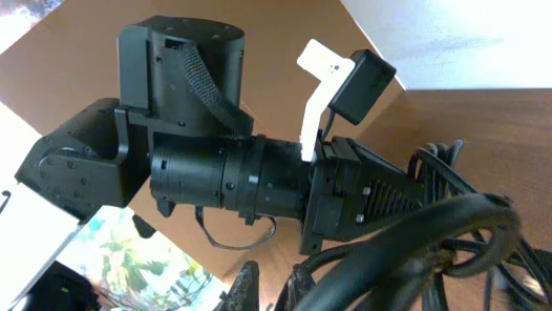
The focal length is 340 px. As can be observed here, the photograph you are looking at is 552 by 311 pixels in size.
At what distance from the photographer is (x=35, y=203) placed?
23.8cm

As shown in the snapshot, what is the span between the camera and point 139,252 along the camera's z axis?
2.480 meters

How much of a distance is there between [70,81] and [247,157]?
0.773m

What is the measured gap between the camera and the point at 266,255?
92.5cm

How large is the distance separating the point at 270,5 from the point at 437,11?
419mm

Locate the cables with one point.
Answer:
(411, 244)

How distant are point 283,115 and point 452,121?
0.438 m

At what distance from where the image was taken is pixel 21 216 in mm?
249

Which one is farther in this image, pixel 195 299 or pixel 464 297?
pixel 195 299

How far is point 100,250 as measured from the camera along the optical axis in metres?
2.404

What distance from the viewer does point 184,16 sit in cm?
86.4

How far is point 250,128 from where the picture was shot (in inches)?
9.13

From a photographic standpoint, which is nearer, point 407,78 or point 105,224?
point 407,78

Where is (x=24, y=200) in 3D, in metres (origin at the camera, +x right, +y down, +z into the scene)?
(-0.175, 0.031, 0.239)

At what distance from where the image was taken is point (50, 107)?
0.811 meters

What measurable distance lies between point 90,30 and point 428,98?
2.895 feet

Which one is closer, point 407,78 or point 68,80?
point 68,80

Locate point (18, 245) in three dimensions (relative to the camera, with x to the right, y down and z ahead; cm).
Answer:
(-20.1, 7.0, 26.7)
